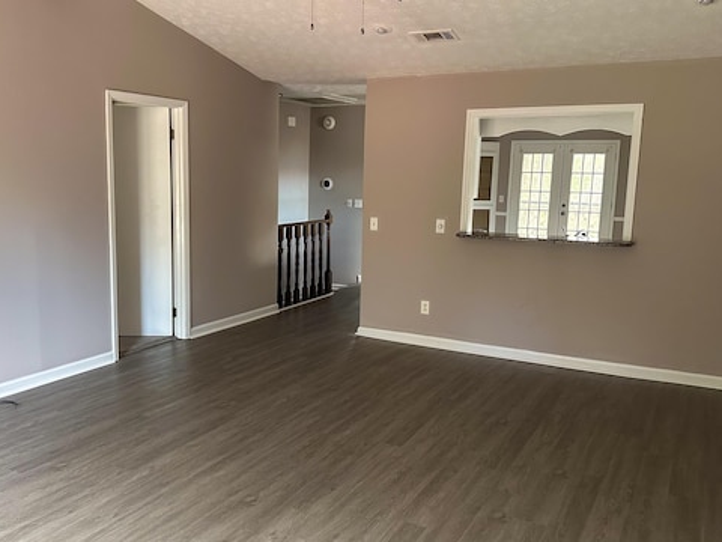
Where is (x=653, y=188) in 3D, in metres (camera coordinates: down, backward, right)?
(-0.59, -4.56, 2.09)

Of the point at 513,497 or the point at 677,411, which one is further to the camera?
the point at 677,411

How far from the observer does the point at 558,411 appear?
13.1 ft

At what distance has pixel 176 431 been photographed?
3.47 metres

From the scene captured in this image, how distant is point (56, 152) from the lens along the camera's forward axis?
4.06 meters

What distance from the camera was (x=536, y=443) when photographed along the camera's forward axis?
11.5ft

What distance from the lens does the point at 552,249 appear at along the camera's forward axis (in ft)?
16.3

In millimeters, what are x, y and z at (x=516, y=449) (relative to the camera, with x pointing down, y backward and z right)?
(964, -3414, 839)

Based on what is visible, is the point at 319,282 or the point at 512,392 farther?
the point at 319,282

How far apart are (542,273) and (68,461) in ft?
11.9

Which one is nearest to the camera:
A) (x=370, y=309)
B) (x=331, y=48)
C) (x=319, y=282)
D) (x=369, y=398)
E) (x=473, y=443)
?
(x=473, y=443)

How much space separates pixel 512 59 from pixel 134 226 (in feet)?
11.1

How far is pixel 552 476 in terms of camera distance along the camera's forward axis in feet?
10.2

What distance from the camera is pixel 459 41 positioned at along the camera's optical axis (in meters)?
4.47

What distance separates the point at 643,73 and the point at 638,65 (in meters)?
0.06

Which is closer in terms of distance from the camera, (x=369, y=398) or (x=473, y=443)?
(x=473, y=443)

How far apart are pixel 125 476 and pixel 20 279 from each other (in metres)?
1.75

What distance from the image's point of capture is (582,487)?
3.00 meters

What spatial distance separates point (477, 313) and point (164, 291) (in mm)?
2715

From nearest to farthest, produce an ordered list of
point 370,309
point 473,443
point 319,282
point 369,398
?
point 473,443 < point 369,398 < point 370,309 < point 319,282

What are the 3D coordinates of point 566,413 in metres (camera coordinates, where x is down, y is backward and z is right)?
(0.89, -3.98, 1.29)

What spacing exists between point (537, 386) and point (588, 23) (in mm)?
2436

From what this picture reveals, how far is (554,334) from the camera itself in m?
5.04
